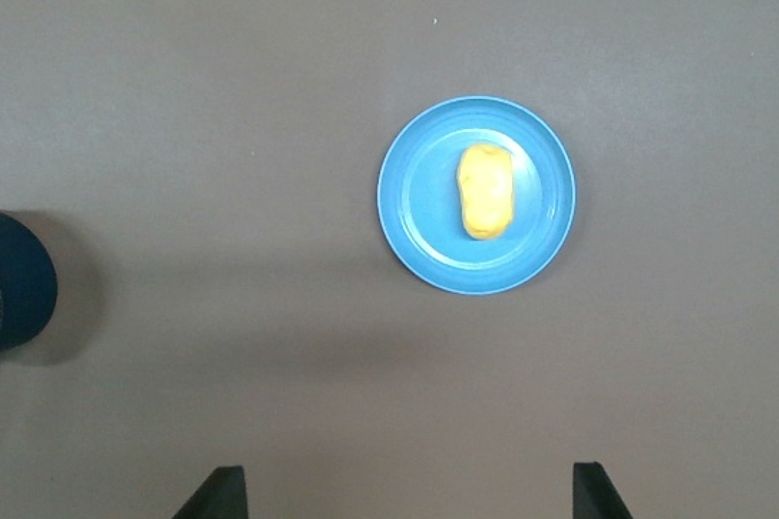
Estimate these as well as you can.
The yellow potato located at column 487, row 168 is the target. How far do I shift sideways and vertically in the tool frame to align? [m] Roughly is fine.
right by 0.05 and up by 0.12

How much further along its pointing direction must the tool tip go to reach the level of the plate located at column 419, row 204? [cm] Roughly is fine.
42

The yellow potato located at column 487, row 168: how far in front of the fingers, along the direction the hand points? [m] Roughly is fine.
0.38

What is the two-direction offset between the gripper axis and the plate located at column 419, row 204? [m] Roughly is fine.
left by 0.01 and up by 0.08

